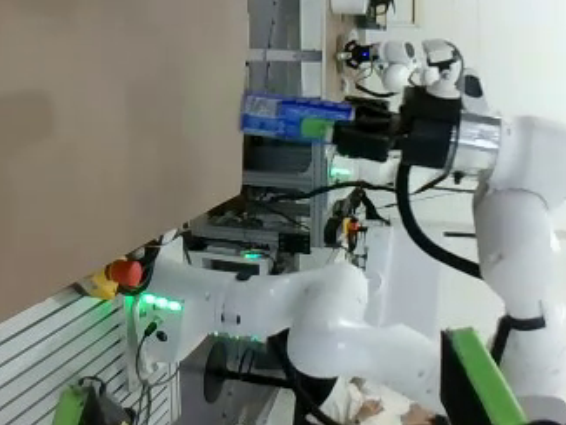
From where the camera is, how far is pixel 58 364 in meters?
0.892

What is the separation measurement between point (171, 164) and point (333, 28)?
1.889m

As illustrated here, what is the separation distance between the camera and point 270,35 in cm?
394.8

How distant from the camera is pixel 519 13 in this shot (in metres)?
3.882

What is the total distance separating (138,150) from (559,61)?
376.9 cm

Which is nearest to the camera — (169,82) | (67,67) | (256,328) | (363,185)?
(67,67)

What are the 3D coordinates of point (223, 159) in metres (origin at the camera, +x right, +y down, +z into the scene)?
(-0.107, -0.096, 1.141)

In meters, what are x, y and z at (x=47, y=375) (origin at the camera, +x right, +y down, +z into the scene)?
(-0.342, 0.244, 0.866)

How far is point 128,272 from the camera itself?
0.899m

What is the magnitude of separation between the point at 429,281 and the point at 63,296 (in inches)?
79.24

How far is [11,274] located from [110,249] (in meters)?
0.199

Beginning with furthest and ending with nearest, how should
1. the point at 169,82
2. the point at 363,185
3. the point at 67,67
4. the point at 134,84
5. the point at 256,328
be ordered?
the point at 363,185 > the point at 256,328 > the point at 169,82 > the point at 134,84 > the point at 67,67

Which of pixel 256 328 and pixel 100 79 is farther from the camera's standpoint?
pixel 256 328

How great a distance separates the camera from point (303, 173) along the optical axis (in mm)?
2728

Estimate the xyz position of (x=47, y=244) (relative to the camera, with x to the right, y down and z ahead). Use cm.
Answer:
(-25.4, 3.7, 65.3)

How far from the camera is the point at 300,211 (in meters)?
2.837

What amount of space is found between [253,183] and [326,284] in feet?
5.920

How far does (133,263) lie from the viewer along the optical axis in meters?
0.900

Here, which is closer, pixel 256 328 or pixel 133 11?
pixel 133 11

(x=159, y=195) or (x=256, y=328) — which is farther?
(x=256, y=328)

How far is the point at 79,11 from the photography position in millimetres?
651

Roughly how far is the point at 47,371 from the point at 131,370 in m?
0.268

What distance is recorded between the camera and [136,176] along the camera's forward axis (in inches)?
32.72
